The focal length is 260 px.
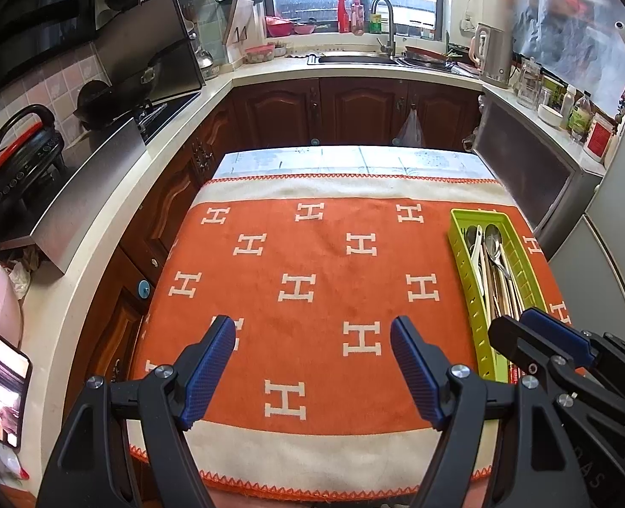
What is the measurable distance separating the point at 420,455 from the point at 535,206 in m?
0.855

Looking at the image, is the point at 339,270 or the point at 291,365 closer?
the point at 291,365

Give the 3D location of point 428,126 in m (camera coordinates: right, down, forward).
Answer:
(0.517, -0.564, 0.986)

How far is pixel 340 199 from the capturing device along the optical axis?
46.1cm

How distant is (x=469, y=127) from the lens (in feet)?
3.145

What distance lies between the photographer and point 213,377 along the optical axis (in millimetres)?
89

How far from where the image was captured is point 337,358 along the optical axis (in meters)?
0.291

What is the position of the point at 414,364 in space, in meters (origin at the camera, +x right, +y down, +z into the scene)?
(0.038, 0.042, 0.086)

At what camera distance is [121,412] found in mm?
59

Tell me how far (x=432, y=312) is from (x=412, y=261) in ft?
0.284

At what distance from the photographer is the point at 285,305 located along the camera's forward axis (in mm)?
339

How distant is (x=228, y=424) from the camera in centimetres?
24.4

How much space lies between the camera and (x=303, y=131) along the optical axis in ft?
3.373

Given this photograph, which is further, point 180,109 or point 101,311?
point 180,109

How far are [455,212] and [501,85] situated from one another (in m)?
1.035

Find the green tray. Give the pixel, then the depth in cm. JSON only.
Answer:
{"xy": [465, 272], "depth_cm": 32.2}

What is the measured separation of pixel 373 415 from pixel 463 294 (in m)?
0.208

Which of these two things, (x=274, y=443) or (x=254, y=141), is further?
(x=254, y=141)
